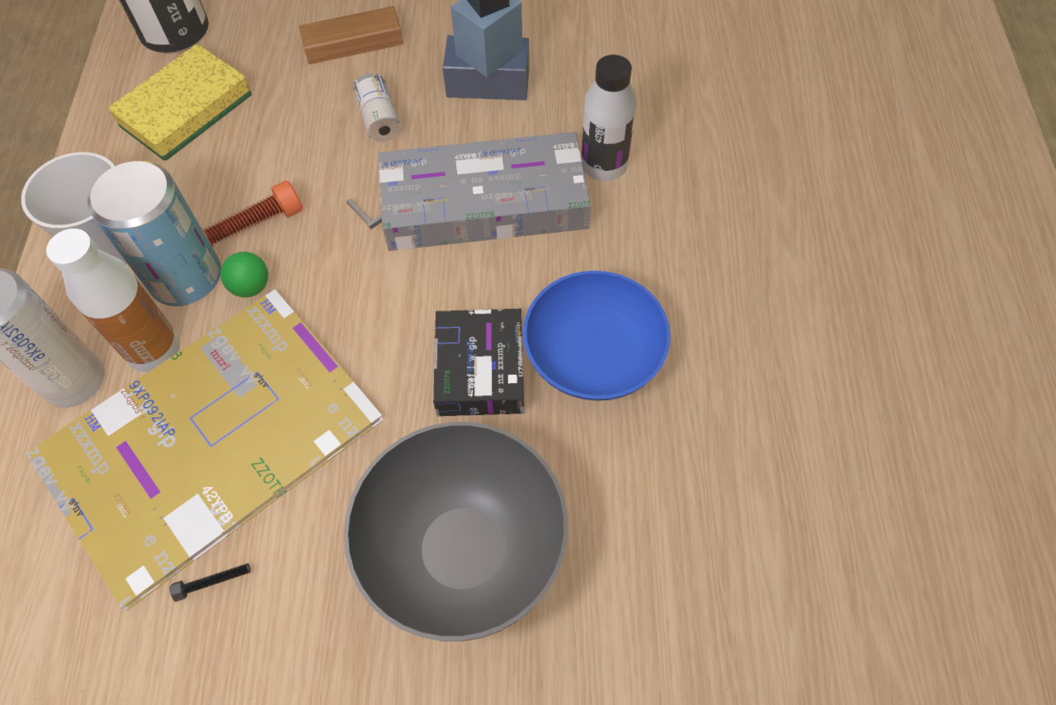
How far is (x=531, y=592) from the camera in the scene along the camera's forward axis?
1.995 ft

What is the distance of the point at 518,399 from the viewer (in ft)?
2.237

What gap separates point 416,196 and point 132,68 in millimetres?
370

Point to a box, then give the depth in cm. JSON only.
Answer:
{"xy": [483, 191], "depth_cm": 77.2}

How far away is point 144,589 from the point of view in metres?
0.634

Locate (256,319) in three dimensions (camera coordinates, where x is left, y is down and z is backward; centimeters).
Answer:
(23.2, -2.8, -74.1)

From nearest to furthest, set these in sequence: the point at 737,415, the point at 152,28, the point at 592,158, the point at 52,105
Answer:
the point at 737,415
the point at 592,158
the point at 152,28
the point at 52,105

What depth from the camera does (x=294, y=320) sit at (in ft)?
2.428

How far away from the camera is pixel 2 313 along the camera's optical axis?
1.974 ft

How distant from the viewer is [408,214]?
0.761 meters

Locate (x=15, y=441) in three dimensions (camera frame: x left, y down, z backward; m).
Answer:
(0.416, 0.072, -0.701)

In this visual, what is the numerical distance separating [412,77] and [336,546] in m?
0.488

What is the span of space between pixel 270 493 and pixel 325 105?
1.348 ft

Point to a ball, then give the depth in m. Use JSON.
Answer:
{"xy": [244, 274], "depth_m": 0.732}

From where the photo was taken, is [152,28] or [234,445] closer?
[234,445]

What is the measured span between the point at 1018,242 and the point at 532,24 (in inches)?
20.63

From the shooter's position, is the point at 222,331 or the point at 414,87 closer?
the point at 222,331

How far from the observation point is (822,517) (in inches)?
26.11

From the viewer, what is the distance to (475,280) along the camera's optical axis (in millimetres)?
769
